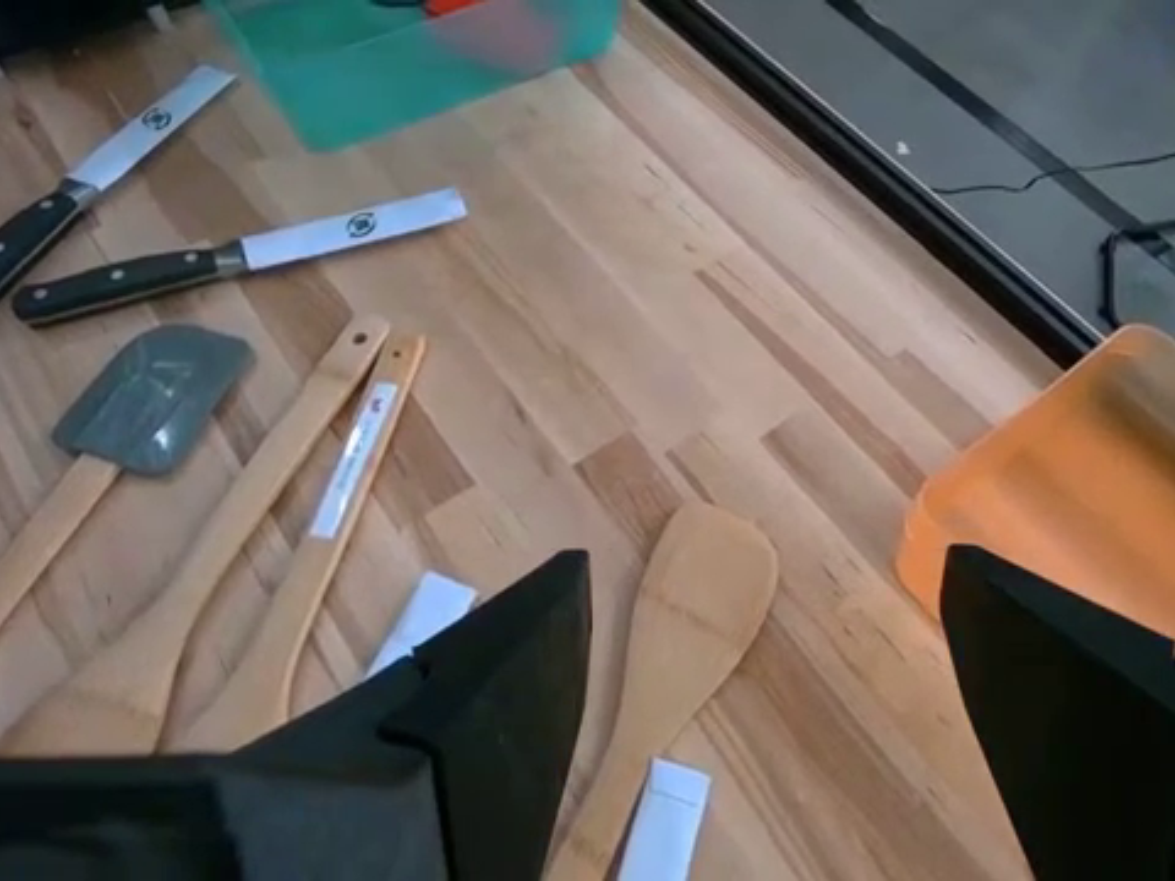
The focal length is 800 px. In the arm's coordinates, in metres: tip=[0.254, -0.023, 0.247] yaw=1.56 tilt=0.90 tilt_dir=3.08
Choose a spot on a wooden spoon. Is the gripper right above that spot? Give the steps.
Wooden spoon: pixel (696, 610)
Where the gripper would land: (696, 803)
Offset right in the image ~ -0.001 m
Offset up in the image ~ 0.085 m
Image right, in the arm's axes = (cos(yaw), sin(yaw)) = (cos(1.56), sin(1.56)) = (0.011, 1.000)
Image up, in the arm's axes = (-sin(yaw), cos(yaw)) = (-1.000, 0.011)
Move = offset right * image right + offset up * image up = -0.001 * (0.011, 1.000) + 0.085 * (-1.000, 0.011) = (-0.085, 0.000) m
New position = tip + move = (0.254, -0.023) + (-0.085, 0.000) = (0.169, -0.023) m
Distance to move = sqrt((-0.085)**2 + 0.000**2) = 0.085 m
Lined up (within 0.02 m)? 0.085 >= 0.02, so no
